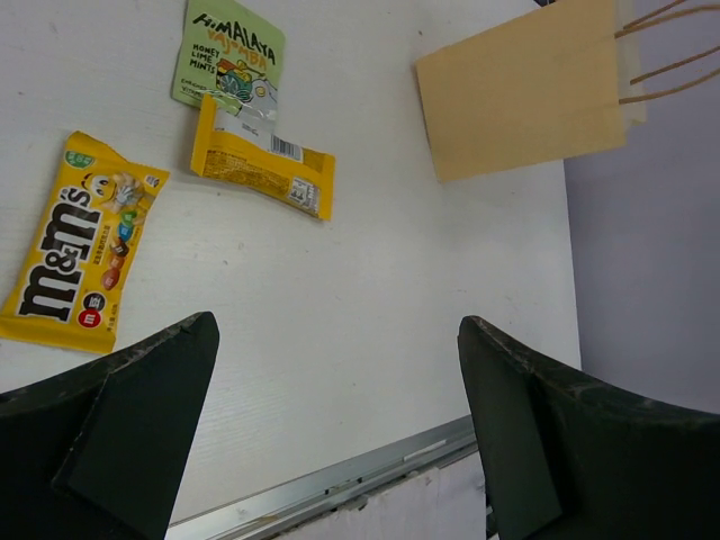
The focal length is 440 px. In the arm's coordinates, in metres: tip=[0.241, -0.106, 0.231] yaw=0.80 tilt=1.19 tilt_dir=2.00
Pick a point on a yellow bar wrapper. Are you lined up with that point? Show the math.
Yellow bar wrapper: at (63, 303)
Spot straight below the gripper: (136, 334)
Error right in the picture ≈ -0.049 m
Error up in the picture ≈ 0.017 m
Picture right, in the arm's axes = (cos(yaw), sin(yaw)) = (cos(0.80), sin(0.80)) = (0.697, 0.717)
Picture up, in the arm's axes = (-sin(yaw), cos(yaw)) = (-0.717, 0.697)
Move = error right × picture right + error up × picture up = -0.049 × (0.697, 0.717) + 0.017 × (-0.717, 0.697) = (-0.046, -0.023) m
Target = tip + move = (0.241, -0.106) + (-0.046, -0.023) = (0.195, -0.129) m
Length of the move = √((-0.046)² + (-0.023)²) = 0.051 m
Lined up (within 0.02 m)? 0.051 ≥ 0.02, so no
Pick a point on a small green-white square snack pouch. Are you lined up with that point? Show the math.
Small green-white square snack pouch: at (231, 50)
Spot straight below the gripper: (136, 334)
Error right in the picture ≈ 0.049 m
Error up in the picture ≈ 0.236 m
Picture right, in the arm's axes = (cos(yaw), sin(yaw)) = (cos(0.80), sin(0.80)) = (0.697, 0.717)
Picture up, in the arm's axes = (-sin(yaw), cos(yaw)) = (-0.717, 0.697)
Move = error right × picture right + error up × picture up = 0.049 × (0.697, 0.717) + 0.236 × (-0.717, 0.697) = (-0.135, 0.200) m
Target = tip + move = (0.241, -0.106) + (-0.135, 0.200) = (0.106, 0.094) m
Length of the move = √((-0.135)² + 0.200²) = 0.241 m
Lined up (within 0.02 m)? 0.241 ≥ 0.02, so no
